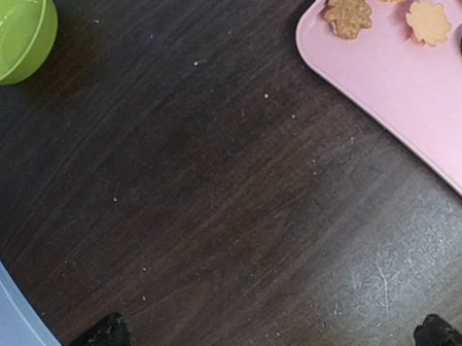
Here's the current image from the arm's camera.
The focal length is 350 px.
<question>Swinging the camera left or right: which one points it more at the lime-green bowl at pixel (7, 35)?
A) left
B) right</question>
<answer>A</answer>
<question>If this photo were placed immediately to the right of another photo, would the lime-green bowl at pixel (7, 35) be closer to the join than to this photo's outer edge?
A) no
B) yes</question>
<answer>B</answer>
